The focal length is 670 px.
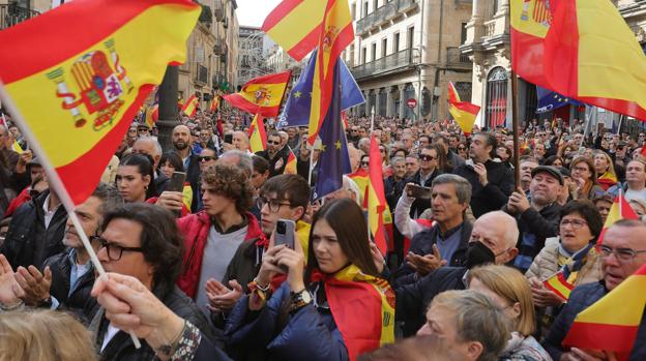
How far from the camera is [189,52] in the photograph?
38.9m

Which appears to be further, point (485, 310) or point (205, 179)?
point (205, 179)

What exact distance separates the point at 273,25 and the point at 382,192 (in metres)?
2.46

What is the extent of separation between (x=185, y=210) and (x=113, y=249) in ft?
7.79

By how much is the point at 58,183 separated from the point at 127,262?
0.61m

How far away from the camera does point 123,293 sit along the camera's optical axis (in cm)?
186

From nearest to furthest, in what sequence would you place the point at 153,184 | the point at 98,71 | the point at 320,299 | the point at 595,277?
the point at 98,71 < the point at 320,299 < the point at 595,277 < the point at 153,184

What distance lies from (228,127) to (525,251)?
13.5 meters

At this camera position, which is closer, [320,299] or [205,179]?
[320,299]

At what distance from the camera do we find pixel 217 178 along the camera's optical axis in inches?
150

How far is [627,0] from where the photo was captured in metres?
20.1

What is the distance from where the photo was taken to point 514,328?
2645 millimetres

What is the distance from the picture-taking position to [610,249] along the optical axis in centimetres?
301

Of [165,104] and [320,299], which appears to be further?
[165,104]

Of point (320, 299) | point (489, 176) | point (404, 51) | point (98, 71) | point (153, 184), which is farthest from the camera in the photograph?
point (404, 51)

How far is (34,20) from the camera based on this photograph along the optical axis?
7.14 feet

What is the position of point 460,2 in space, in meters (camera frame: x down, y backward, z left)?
(-9.91, -37.03, -7.64)

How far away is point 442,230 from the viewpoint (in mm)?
4461

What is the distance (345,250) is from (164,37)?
1158 mm

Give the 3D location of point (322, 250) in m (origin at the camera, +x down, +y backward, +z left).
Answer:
(0.30, -2.88, 0.00)

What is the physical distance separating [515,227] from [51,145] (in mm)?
2590

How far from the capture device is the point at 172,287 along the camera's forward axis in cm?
261

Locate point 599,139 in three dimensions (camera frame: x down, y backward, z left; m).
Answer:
(-0.77, -12.35, -5.14)
